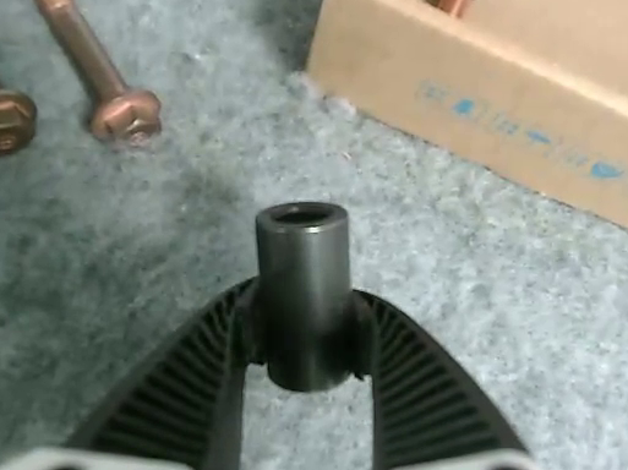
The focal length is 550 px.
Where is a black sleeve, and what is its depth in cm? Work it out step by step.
Location: (302, 247)
Edge pixels: (310, 202), (310, 391)
Span in the image = 391 − 202 = 189 px
Physical span ≈ 3.9 cm
Distance from the camera = focal length × physical span ÷ span in the image = 550 × 3.9 ÷ 189 = 11.3 cm
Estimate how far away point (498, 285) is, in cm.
16.8
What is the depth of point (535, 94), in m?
0.14
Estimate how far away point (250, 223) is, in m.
0.16
